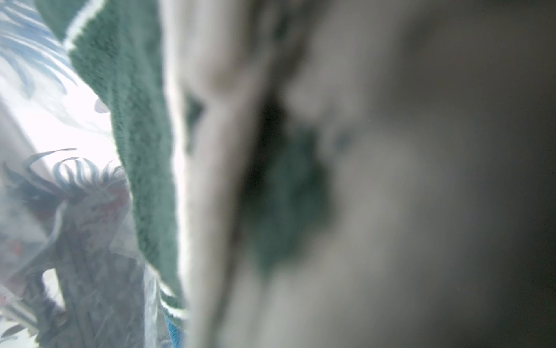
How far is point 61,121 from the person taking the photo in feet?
1.391

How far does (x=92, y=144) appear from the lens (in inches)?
18.70

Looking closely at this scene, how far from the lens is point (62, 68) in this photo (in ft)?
1.239

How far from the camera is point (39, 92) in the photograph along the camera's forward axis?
383 millimetres

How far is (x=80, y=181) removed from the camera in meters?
0.494

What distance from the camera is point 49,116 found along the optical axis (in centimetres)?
41.0
